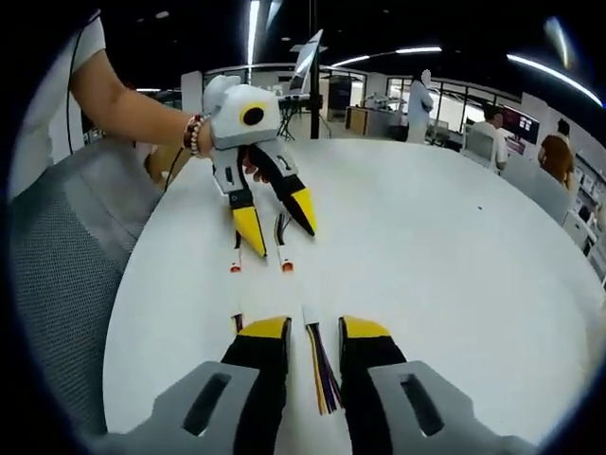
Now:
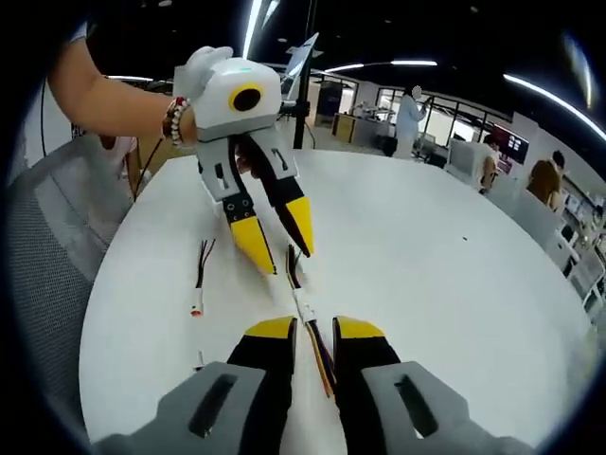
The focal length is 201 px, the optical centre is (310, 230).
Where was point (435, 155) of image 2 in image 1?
[449, 142]
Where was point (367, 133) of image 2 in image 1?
[380, 124]
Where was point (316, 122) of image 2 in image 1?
[329, 117]
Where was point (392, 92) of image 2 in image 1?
[401, 81]
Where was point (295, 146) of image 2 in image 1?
[312, 136]
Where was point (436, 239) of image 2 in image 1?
[451, 209]
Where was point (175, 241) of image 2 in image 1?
[208, 219]
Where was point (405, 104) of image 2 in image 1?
[416, 92]
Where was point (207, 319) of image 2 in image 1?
[242, 278]
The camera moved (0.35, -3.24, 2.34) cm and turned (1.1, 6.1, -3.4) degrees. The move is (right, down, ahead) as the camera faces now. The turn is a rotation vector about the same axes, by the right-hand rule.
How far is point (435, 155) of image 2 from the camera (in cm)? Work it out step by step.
Match in image 1: (449, 142)
Lens distortion: too large to triangulate
Estimated depth ≈ 360.2 cm
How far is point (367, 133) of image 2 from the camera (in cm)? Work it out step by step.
Match in image 1: (380, 124)
Lens distortion: too large to triangulate
Estimated depth ≈ 443.9 cm
